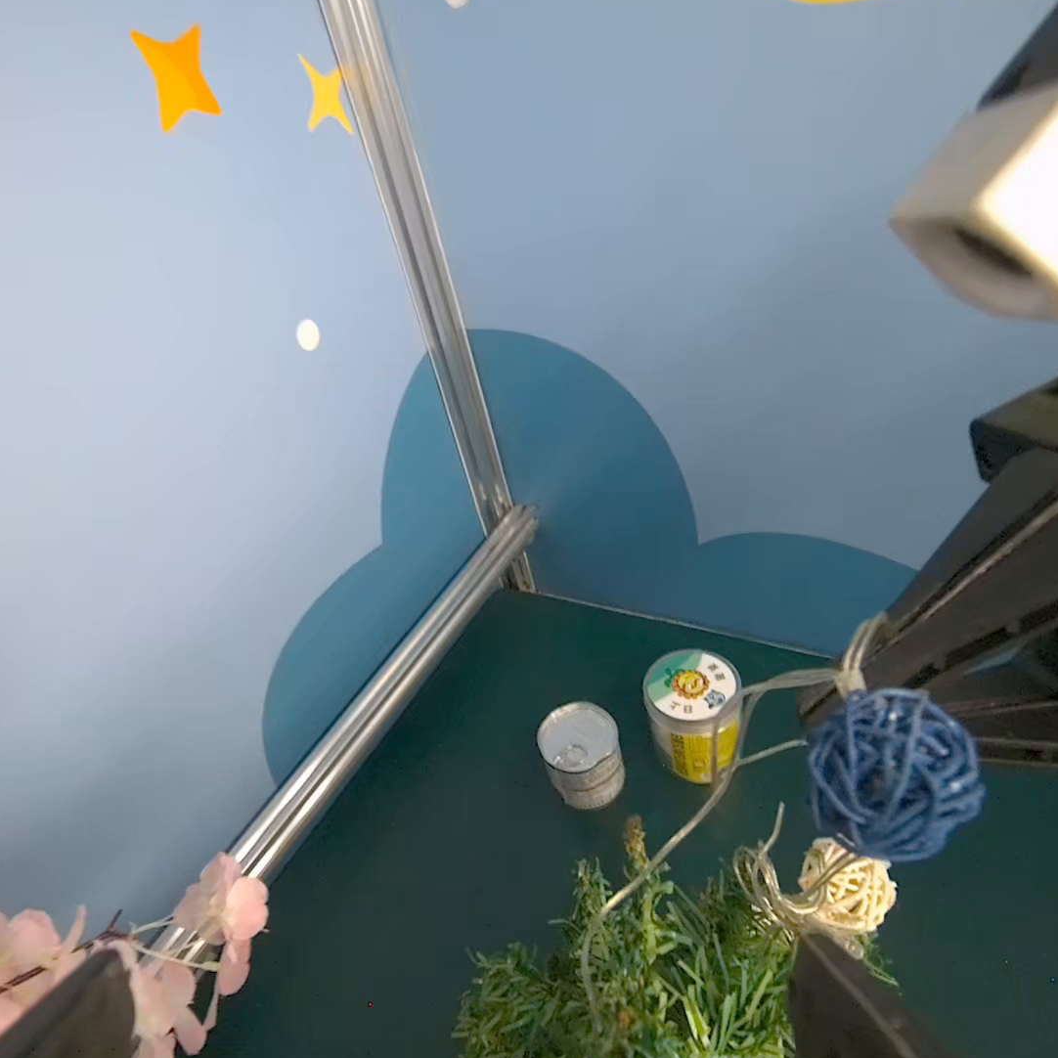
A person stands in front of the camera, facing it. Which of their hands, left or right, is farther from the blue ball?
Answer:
right
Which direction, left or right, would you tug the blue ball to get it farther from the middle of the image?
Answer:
right
